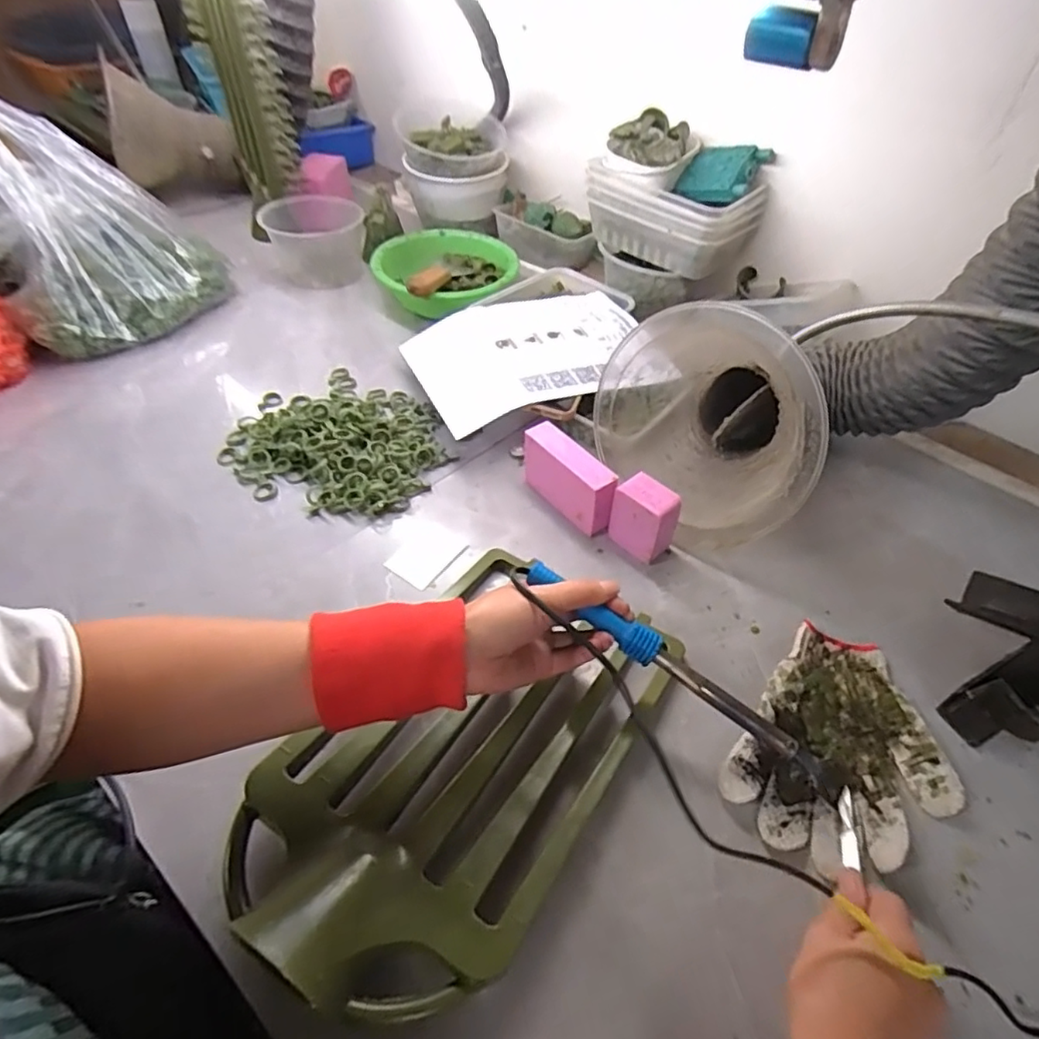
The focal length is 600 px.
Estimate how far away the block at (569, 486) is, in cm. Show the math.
Opposite edges: (524, 440), (610, 515)
Physical size across the line of sight ≈ 11.6 cm
Size in pixels = sqrt((610 - 524)^2 + (515 - 440)^2) = 114 px
Distance = focal length * physical size / size in pixels = 600 * 11.6 / 114 = 61.1 cm
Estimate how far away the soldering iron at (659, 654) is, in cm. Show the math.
Opposite edges: (529, 562), (842, 790)
Physical size across the line of sight ≈ 28.3 cm
Size in pixels = sqrt((842 - 529)^2 + (790 - 562)^2) = 387 px
Distance = focal length * physical size / size in pixels = 600 * 28.3 / 387 = 43.9 cm
